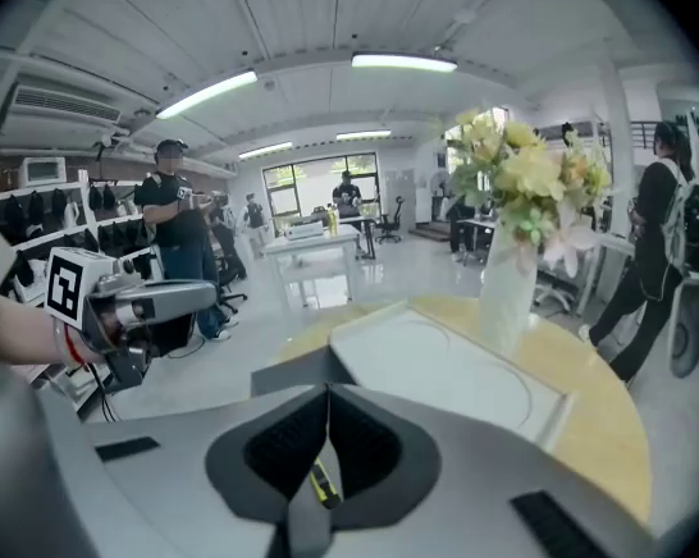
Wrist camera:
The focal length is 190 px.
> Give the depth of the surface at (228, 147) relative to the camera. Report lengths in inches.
approx. 124.0 in
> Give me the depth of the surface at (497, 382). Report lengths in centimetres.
approx. 15.0 cm
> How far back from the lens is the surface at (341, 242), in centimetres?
approx. 118.8 cm
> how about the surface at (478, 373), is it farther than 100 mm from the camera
yes
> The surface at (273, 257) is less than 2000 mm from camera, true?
yes
